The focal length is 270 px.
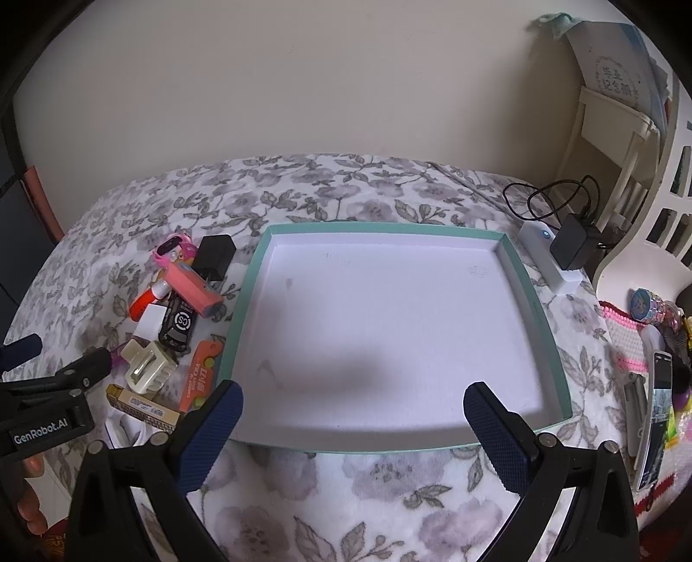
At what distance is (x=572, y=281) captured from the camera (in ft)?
0.806

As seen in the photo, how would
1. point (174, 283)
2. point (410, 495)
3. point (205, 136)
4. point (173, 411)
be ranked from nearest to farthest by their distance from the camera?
point (410, 495)
point (173, 411)
point (174, 283)
point (205, 136)

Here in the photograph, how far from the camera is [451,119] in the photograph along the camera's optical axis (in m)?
0.406

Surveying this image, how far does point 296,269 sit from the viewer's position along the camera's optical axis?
11.27 inches

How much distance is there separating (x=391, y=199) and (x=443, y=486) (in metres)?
0.364

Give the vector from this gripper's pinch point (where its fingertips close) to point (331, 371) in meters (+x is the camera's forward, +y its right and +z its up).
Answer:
(0.090, -0.018, -0.019)

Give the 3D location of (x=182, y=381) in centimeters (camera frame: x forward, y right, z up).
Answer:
(21.1, -16.2, -7.3)

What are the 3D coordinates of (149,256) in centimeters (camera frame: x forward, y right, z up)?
(32.1, -31.2, 7.5)

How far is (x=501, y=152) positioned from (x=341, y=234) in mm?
435

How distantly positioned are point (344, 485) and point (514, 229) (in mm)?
391

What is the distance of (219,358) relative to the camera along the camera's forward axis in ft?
0.680

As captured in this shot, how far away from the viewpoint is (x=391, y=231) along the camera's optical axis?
295mm

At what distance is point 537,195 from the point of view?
16.30 inches

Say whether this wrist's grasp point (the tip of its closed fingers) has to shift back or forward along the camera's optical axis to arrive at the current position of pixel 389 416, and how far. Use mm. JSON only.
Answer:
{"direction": "forward", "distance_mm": 66}

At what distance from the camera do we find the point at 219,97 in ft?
1.308

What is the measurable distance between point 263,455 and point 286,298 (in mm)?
153

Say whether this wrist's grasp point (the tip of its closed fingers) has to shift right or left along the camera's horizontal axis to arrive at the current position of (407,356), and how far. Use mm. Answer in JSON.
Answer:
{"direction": "right", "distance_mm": 48}

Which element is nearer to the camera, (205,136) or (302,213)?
(302,213)

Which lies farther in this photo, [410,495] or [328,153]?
[328,153]

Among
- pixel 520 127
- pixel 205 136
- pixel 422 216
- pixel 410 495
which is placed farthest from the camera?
pixel 205 136

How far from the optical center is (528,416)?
0.603 ft

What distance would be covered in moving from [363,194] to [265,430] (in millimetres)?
340

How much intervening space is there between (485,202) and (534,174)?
9.66 inches

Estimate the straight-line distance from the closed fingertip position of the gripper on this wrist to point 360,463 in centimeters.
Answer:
9.4

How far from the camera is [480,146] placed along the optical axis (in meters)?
0.434

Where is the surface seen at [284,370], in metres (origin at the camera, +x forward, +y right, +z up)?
(0.219, -0.057, -0.056)
